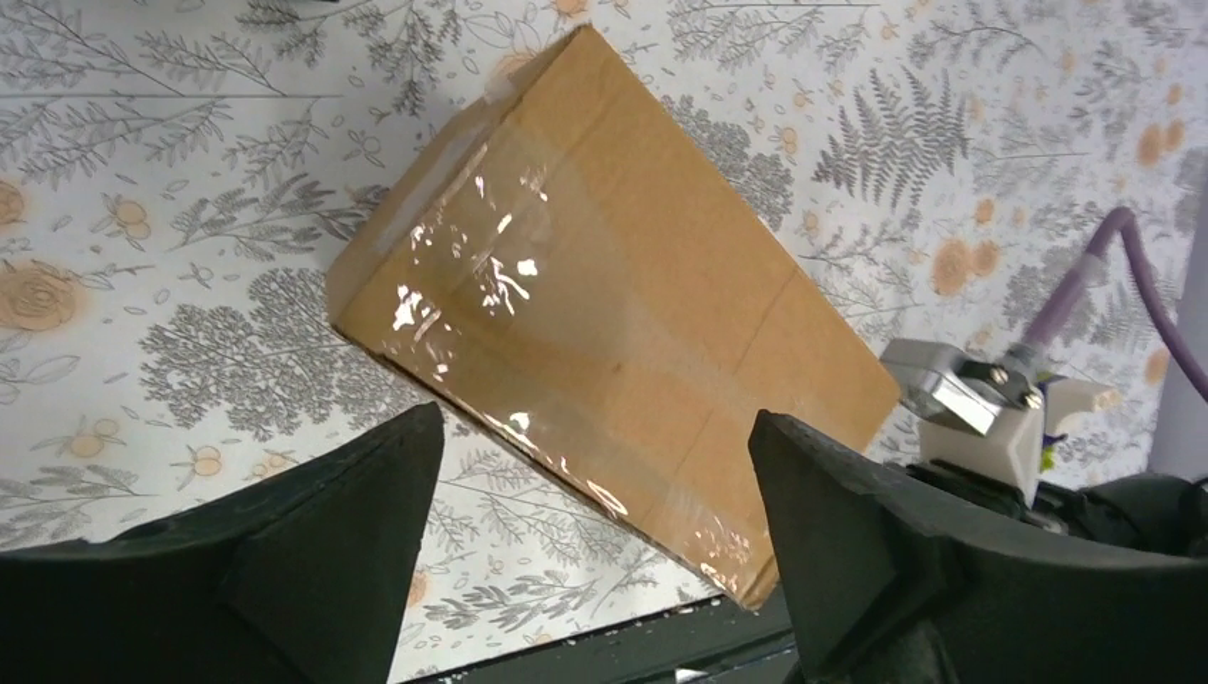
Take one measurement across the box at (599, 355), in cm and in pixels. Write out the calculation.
Real size ~ 10.7 cm
Edge pixels: (532, 457), (721, 176)
Apparent size = sqrt((721 - 532)**2 + (457 - 176)**2) = 339 px
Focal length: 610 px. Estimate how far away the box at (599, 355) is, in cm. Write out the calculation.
Distance from the camera = focal length * real size / apparent size = 610 * 10.7 / 339 = 19.3 cm
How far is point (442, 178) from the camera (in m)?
0.170
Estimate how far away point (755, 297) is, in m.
0.212
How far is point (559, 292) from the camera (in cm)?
18.2
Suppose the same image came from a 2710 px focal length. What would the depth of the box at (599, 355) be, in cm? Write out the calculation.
Distance from the camera = focal length * real size / apparent size = 2710 * 10.7 / 339 = 85.5 cm
